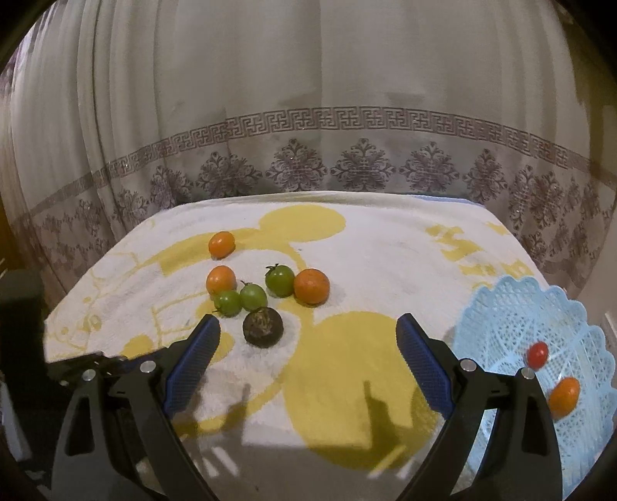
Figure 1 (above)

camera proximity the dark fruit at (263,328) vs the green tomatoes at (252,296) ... The dark fruit.
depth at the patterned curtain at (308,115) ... 44 cm.
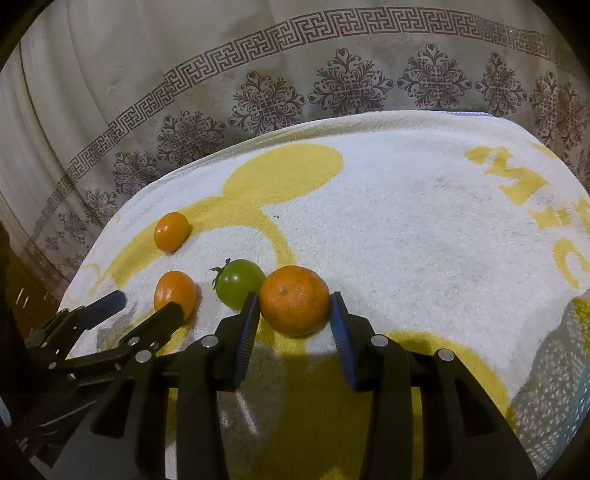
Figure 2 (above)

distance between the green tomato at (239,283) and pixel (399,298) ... 10 cm.
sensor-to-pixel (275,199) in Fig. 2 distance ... 22 cm.
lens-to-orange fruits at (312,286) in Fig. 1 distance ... 24 cm.
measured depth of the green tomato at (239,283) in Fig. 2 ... 13 cm.
